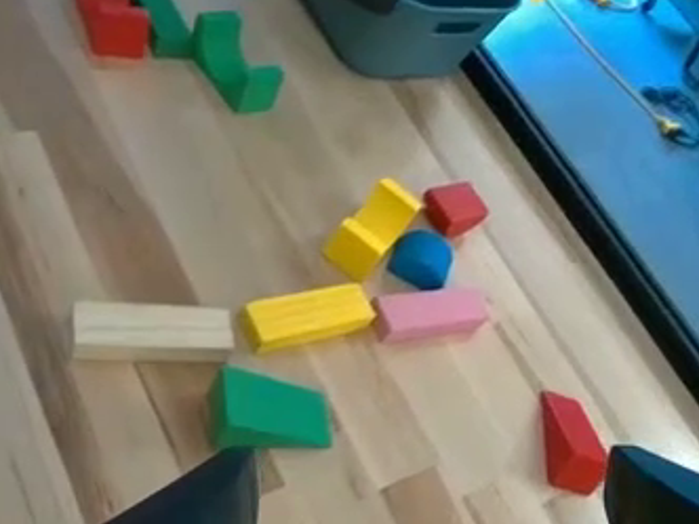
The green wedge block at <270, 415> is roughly 3.3 cm across.
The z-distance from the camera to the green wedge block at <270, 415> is 31.8 cm.
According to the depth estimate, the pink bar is 40.8 cm from the camera.
